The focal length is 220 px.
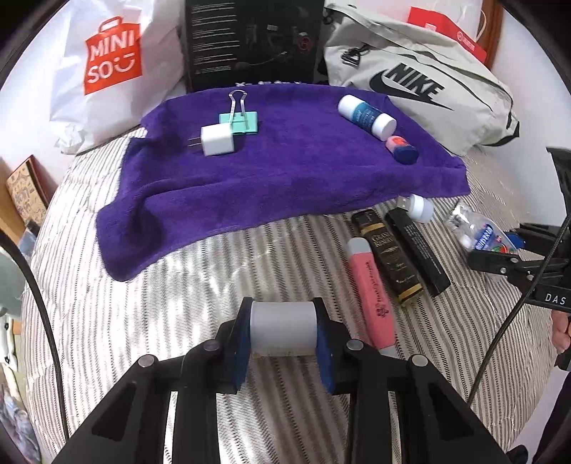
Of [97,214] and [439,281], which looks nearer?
[97,214]

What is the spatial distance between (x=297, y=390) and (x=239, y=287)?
71 millimetres

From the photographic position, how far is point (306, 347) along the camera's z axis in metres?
0.094

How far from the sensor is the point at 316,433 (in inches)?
3.45

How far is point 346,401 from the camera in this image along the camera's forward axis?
9.9 centimetres

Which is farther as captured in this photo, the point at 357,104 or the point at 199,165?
the point at 357,104

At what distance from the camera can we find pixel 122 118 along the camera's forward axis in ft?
0.664

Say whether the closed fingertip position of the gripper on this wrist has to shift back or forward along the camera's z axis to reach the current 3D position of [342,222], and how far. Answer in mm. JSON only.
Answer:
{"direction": "forward", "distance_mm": 34}

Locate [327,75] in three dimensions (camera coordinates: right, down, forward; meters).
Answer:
(0.085, -0.325, 0.315)

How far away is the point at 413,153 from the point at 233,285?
9.30 inches

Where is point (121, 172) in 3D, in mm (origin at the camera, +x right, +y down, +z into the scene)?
(-129, -61, 135)

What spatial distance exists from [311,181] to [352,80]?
28.7 cm

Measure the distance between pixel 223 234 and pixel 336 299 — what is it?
0.089 metres

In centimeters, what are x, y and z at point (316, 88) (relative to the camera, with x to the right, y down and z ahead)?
(4.8, -22.6, 25.0)

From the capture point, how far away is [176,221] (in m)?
0.132

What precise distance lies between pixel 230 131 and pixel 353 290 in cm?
16.8

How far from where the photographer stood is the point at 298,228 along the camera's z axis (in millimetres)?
159

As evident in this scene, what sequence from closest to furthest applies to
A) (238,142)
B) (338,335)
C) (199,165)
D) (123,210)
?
(338,335) → (123,210) → (199,165) → (238,142)

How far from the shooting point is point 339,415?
9.4 centimetres

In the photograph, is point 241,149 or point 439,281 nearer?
point 439,281

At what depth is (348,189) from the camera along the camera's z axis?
149mm

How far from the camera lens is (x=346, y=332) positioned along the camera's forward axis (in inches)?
3.36

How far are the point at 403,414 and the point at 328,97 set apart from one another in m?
0.346

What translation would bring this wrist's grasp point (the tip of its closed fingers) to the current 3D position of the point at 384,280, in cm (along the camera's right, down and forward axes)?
(7.2, -1.2, 1.1)

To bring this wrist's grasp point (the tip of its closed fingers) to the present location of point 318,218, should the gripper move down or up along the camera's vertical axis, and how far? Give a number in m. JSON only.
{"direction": "up", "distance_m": 0.057}

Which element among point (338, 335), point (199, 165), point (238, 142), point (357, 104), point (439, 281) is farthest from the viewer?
point (357, 104)

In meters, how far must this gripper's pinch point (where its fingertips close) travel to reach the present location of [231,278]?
0.036
